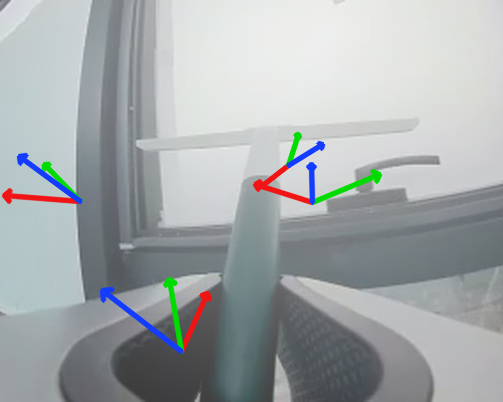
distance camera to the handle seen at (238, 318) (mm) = 94
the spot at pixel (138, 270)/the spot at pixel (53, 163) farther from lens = spot at pixel (53, 163)
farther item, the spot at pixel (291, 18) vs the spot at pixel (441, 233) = spot at pixel (291, 18)
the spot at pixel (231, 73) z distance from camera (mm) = 474
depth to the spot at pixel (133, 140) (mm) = 466
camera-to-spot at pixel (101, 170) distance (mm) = 443
